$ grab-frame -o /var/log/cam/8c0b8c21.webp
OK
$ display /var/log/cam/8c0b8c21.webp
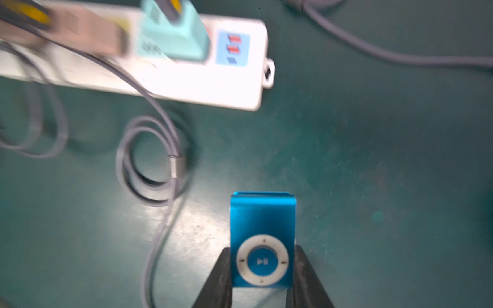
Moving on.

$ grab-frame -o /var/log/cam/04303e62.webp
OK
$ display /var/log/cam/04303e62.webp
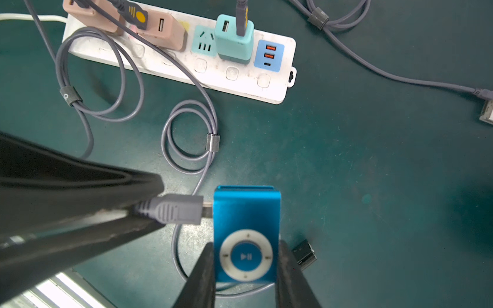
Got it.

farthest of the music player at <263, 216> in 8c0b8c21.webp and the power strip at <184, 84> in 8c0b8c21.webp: the power strip
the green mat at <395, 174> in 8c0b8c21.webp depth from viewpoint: 0.208 m
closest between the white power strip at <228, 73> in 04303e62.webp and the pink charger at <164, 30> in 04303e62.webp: the pink charger
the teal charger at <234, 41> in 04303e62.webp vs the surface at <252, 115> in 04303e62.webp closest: the teal charger at <234, 41> in 04303e62.webp
